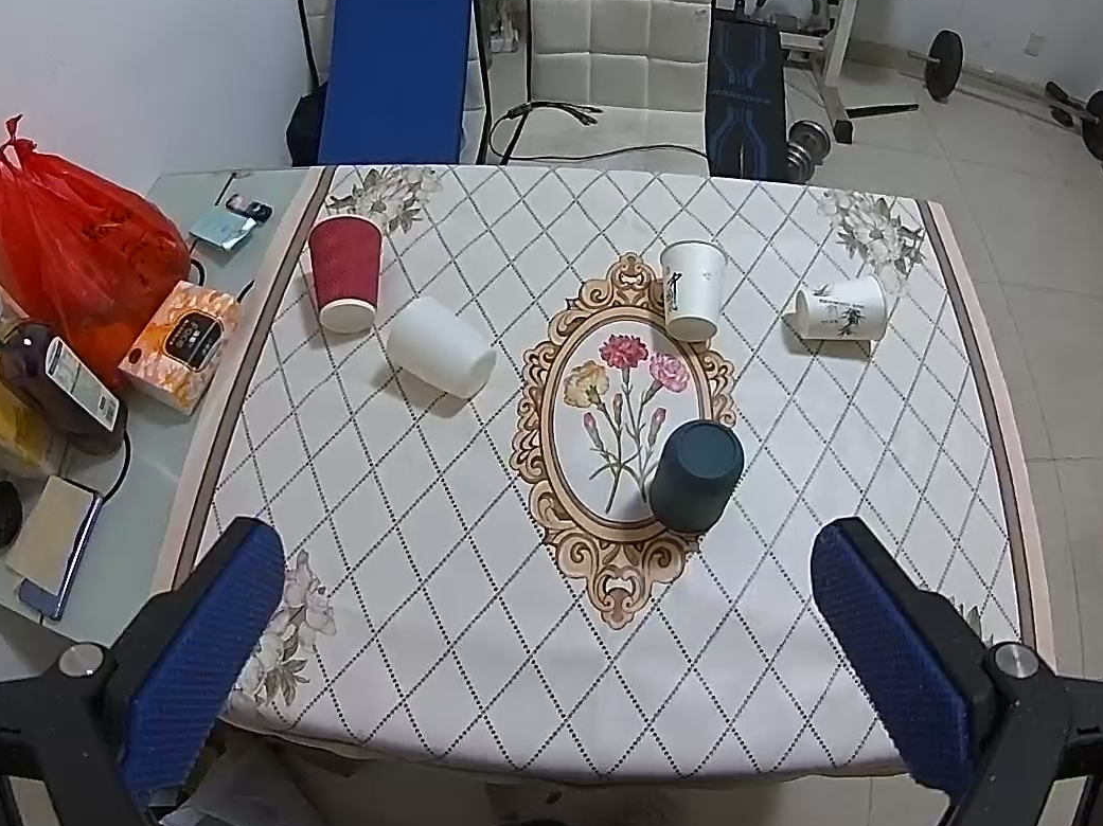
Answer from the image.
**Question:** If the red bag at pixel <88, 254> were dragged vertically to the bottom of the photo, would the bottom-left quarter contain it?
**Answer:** yes

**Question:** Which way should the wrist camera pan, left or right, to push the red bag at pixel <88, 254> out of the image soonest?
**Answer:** right

